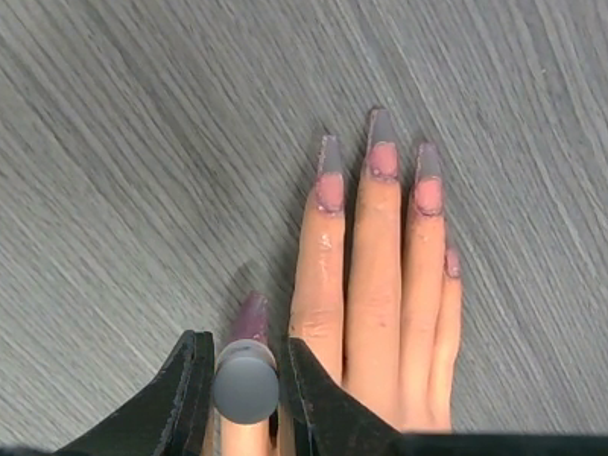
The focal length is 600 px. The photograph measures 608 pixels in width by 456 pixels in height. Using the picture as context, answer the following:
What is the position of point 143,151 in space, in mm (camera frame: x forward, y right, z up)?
(183, -49, 23)

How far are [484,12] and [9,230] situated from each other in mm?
164

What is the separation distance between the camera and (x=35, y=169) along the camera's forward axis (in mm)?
176

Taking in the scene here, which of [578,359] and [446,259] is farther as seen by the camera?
[578,359]

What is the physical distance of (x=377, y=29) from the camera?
192mm

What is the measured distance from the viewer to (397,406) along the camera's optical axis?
0.204m

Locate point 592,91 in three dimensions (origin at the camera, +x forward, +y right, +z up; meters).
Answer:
(0.217, 0.099, 0.046)

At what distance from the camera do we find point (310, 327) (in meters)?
0.190

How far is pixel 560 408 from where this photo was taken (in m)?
0.258

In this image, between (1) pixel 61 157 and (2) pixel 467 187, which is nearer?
(1) pixel 61 157

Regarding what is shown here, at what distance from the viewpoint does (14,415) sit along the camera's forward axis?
0.642 ft

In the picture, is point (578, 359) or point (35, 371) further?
point (578, 359)

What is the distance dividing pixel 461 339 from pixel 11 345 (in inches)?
6.49

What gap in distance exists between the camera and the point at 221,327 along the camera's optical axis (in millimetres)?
206

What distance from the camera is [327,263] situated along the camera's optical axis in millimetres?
188

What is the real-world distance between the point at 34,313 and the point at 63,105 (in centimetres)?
6.8

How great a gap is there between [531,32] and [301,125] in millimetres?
81
